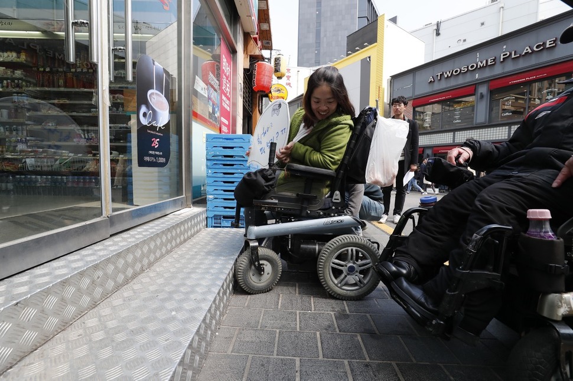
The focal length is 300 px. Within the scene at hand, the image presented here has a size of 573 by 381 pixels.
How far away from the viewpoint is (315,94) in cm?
235

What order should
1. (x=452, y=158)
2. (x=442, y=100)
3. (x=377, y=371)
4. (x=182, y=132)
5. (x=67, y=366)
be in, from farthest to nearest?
(x=442, y=100), (x=182, y=132), (x=452, y=158), (x=377, y=371), (x=67, y=366)

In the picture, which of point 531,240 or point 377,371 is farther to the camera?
point 377,371

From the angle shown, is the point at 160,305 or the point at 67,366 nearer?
the point at 67,366

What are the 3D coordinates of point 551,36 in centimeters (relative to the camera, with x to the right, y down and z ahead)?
(1230, -714, 1388)

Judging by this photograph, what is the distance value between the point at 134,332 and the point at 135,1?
322 cm

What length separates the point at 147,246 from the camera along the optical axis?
2254 mm

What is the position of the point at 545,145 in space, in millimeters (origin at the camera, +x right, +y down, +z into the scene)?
(1323, -228, 1526)

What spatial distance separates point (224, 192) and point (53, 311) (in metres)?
2.97

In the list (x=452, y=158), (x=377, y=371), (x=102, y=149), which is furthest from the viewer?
(x=102, y=149)

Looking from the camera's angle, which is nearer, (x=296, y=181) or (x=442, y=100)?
(x=296, y=181)

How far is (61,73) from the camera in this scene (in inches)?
98.8

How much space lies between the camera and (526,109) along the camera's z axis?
15102 millimetres

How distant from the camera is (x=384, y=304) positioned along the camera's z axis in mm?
2297

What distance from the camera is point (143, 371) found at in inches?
45.6

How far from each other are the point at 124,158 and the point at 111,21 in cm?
113

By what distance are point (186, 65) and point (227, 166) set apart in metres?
1.43

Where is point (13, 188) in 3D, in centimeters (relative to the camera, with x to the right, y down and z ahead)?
(-226, -2, 248)

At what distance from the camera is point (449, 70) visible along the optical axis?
1867 centimetres

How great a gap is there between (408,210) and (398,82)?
76.4 ft

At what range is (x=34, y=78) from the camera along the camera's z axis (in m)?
2.44

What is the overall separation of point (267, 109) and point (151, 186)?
58.2 inches

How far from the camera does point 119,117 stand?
2.64 meters
